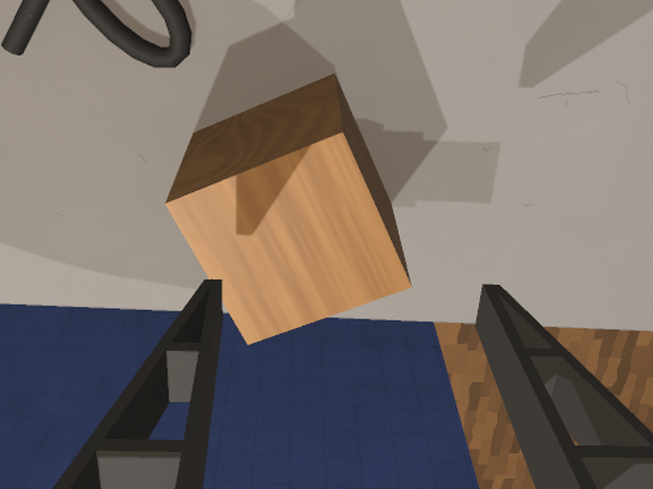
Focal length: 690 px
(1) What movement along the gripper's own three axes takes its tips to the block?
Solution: 0.6 in left, 0.5 in up, 0.8 in forward
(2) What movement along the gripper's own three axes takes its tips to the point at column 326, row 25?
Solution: 0.1 in left, 1.9 in up, 2.7 in forward
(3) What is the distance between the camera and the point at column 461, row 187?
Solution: roughly 8.8 in
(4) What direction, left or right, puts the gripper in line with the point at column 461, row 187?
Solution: right
